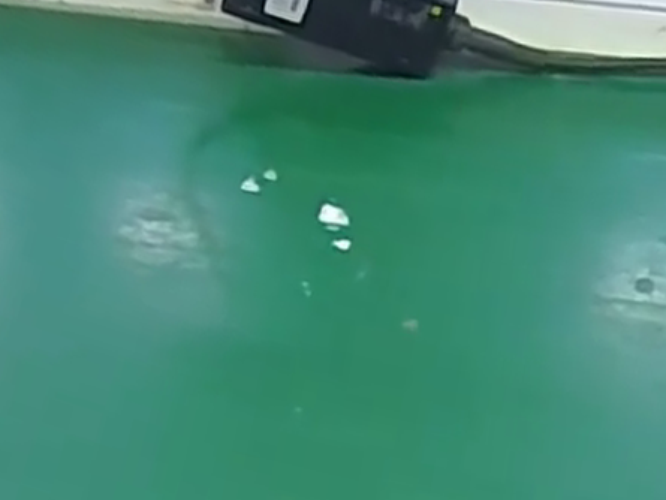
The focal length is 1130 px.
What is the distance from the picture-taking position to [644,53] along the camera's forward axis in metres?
0.61

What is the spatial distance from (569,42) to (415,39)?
88 mm

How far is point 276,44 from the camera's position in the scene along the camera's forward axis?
2.118 feet

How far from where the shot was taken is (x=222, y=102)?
631mm

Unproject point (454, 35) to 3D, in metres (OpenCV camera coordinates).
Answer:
(0.064, -0.112, 0.592)

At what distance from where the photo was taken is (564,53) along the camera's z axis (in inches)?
23.78

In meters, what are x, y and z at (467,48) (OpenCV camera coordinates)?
(0.071, -0.106, 0.597)

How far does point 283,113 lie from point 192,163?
0.194 ft

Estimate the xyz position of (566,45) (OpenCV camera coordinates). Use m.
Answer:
(0.126, -0.110, 0.606)

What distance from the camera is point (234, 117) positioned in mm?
631

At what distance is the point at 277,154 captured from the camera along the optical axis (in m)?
0.63

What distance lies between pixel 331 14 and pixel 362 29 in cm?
1.8

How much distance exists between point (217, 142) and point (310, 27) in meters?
0.09

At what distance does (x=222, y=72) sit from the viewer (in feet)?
2.09

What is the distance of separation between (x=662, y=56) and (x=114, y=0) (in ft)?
1.02

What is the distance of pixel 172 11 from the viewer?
25.56 inches

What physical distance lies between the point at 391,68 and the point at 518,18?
0.252ft

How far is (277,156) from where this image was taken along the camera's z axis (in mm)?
634
